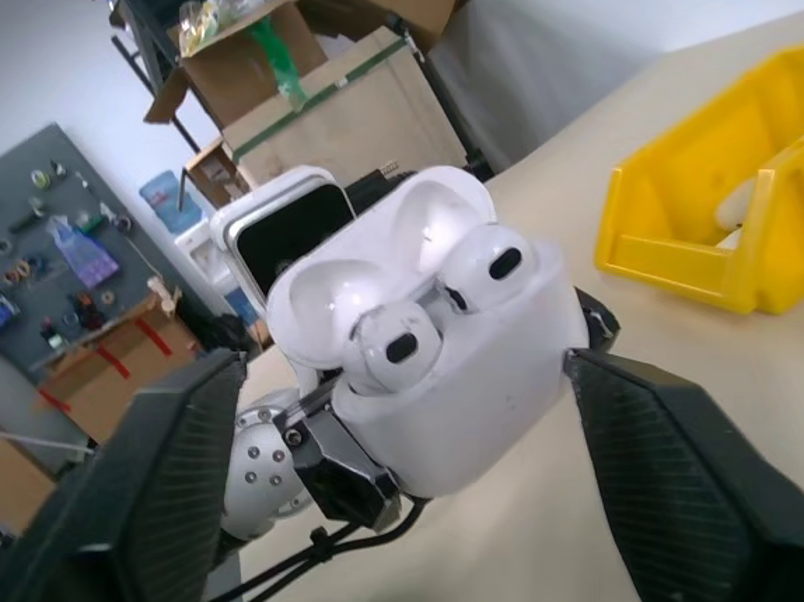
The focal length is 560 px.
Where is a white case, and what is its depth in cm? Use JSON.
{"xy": [478, 382], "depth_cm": 10.8}
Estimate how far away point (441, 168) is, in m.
0.117
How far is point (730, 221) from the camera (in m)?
0.346
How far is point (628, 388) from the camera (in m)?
0.080
